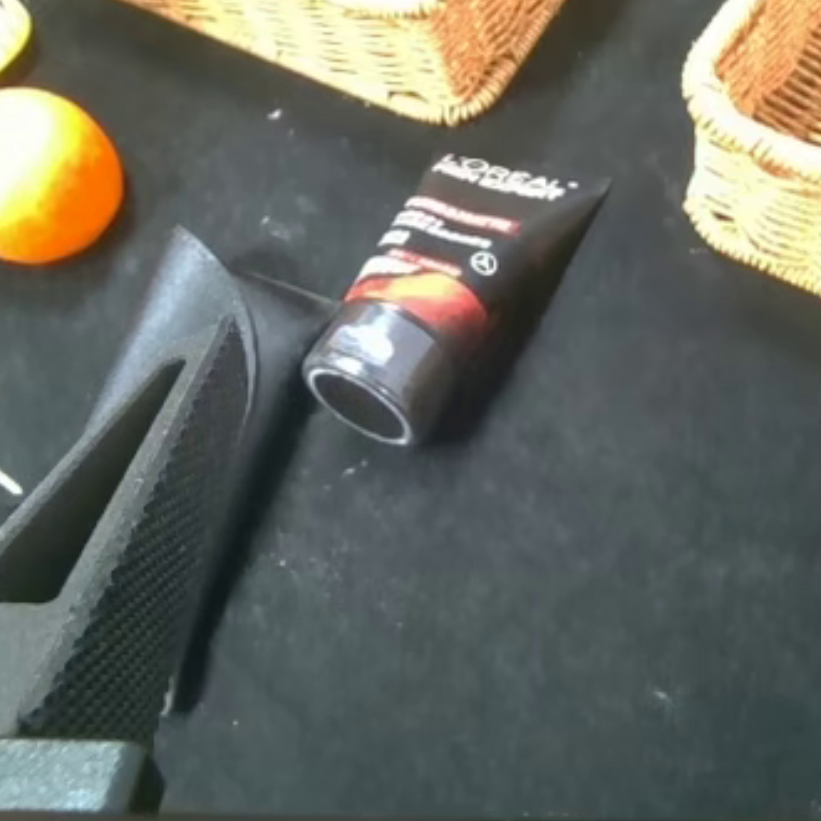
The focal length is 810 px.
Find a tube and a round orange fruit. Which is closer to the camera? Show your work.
Tube: pixel (494, 219), depth ≈ 29.9 cm
Round orange fruit: pixel (26, 157), depth ≈ 33.5 cm
Compare the depths: 29.9 < 33.5
Closer to the camera: tube
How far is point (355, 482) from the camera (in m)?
0.30
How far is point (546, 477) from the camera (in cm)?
28.0
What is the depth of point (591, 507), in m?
0.27
